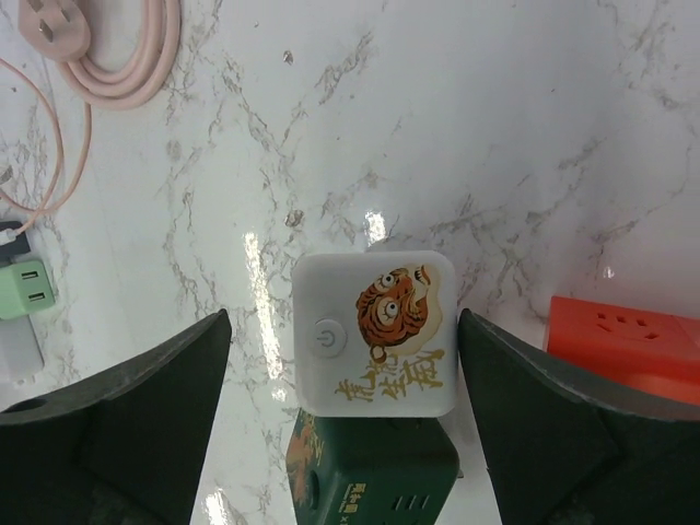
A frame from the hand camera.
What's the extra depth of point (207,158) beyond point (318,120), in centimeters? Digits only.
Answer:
4
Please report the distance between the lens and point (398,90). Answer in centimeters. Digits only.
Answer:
20
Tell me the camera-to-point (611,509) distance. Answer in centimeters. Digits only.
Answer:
7
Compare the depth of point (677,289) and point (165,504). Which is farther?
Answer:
point (677,289)
